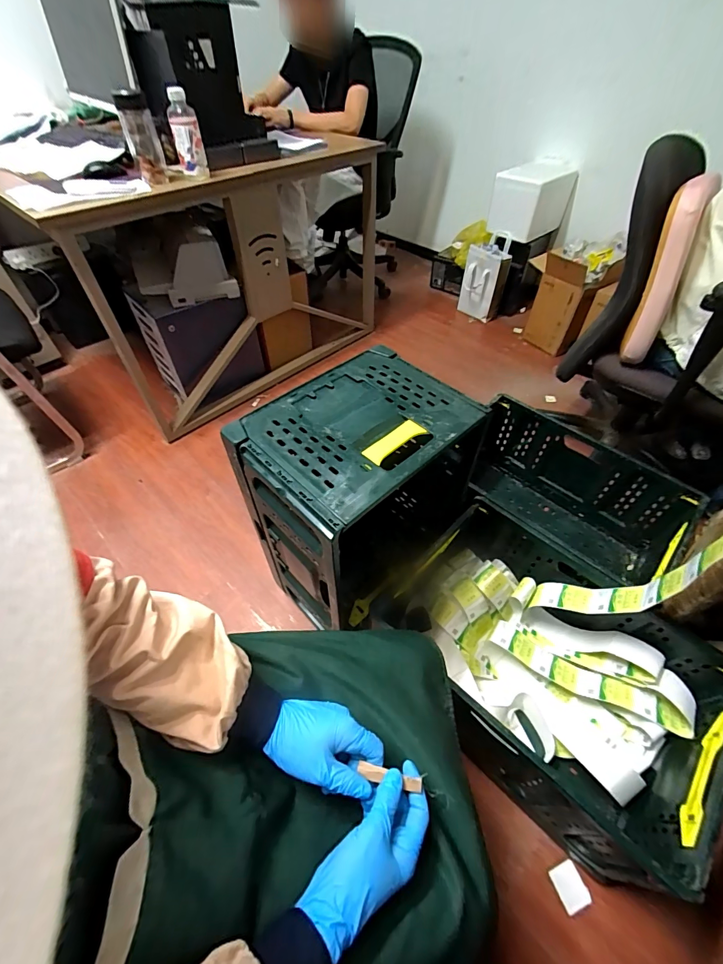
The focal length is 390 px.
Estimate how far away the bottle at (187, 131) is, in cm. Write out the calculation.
Edge pixels: (173, 85), (197, 175)
True size ≈ 25.2 cm
Apparent size = √((197 − 173)² + (175 − 85)²) = 93 px
Distance = focal length × true size ÷ apparent size = 390 × 25.2 ÷ 93 = 105.7 cm
